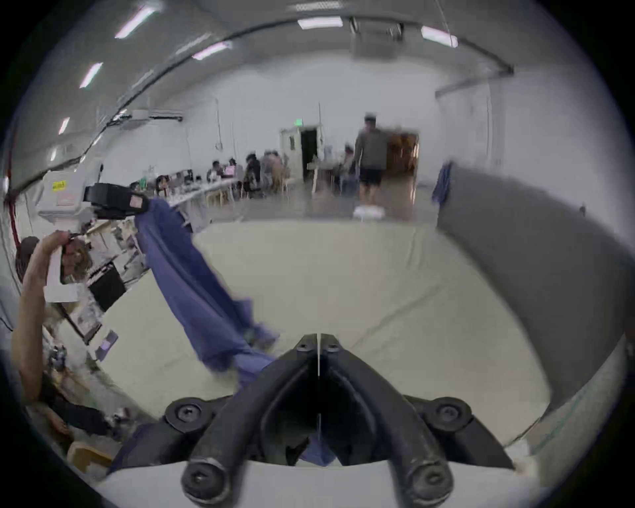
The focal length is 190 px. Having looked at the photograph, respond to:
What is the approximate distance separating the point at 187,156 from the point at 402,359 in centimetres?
1001.1

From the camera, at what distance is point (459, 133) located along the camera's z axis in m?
4.977

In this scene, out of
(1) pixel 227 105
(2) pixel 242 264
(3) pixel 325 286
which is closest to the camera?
(3) pixel 325 286

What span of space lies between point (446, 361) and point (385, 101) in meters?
7.628

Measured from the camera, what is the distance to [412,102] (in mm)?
4775

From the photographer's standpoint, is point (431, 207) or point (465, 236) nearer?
point (465, 236)

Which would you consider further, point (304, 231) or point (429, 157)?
point (429, 157)

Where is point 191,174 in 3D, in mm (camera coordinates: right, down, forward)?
(-5827, -3695, 6938)

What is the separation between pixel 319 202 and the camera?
163.32 inches

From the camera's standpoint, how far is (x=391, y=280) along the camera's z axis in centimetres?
79.7

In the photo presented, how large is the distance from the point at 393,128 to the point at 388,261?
6881mm

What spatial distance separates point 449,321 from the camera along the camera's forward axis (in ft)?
1.822

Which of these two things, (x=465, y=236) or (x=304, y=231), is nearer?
(x=465, y=236)

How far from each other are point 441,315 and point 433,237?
29.83 inches

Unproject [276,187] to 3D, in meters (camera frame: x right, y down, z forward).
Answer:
(-1.171, -1.912, 5.052)

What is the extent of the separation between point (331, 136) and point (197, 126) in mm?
5942

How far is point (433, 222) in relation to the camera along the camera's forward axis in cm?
305.6

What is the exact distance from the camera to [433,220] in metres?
3.155

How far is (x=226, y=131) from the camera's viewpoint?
6.024 metres

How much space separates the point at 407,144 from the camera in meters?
5.789

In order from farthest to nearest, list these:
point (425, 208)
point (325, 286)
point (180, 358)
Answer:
point (425, 208) > point (325, 286) > point (180, 358)

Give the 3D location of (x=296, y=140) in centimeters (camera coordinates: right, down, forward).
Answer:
(-76.6, -421.0, 614.0)

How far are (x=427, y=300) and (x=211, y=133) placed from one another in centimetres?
901.3
